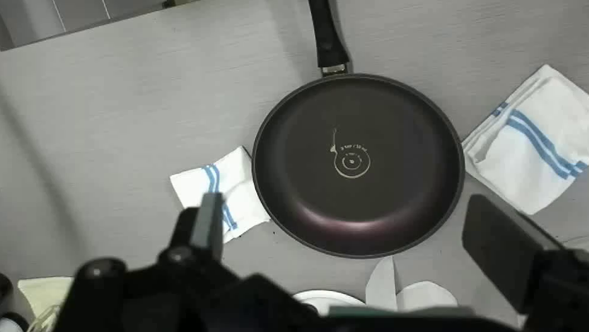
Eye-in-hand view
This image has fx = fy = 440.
> What's the z-distance of the round dark metal frying pan at pixel (358, 166) from the camera?
29.3 inches
> Judging by depth only, is the spot at pixel (5, 204) nearer to the viewer than the spot at pixel (150, 29)?
no
> Estimate the camera's range to the spot at pixel (58, 187).
35.3 inches
> Tell me how far into the scene the spot at pixel (358, 204) sits, measured from the camera.
30.5 inches
> If I'm looking through this camera, how far away is the spot at pixel (21, 75)?
31.1 inches
> The spot at pixel (447, 80) and the spot at pixel (21, 149): which one is nearer to the camera?
the spot at pixel (447, 80)
> how far away is the spot at pixel (447, 80) from the round dark metal frying pan at pixel (358, 166)
7.5 inches
